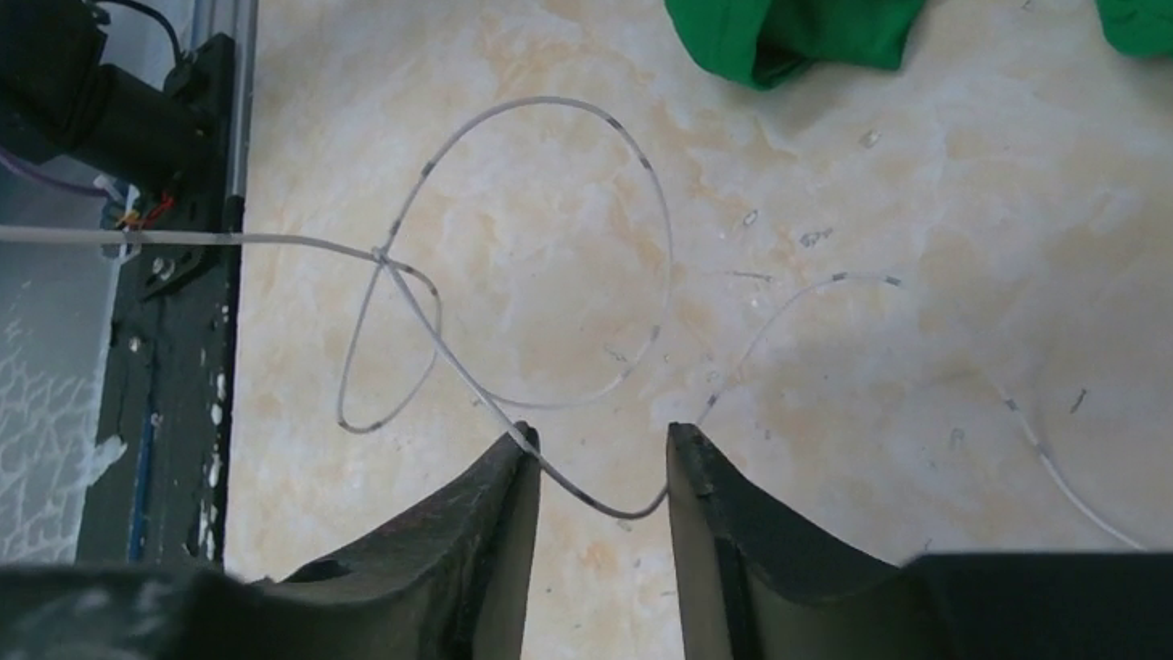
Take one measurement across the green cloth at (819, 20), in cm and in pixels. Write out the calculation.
True size ~ 8.3 cm
Edge pixels: (673, 20), (914, 20)
Size in pixels = 914 - 673 = 241 px
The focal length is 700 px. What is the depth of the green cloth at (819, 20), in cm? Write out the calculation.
Distance from the camera = focal length * true size / size in pixels = 700 * 8.3 / 241 = 24.1 cm
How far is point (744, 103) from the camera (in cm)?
26.4
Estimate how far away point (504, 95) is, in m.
0.336
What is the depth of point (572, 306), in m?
0.276
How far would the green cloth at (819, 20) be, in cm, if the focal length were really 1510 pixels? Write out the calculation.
Distance from the camera = focal length * true size / size in pixels = 1510 * 8.3 / 241 = 52.0 cm
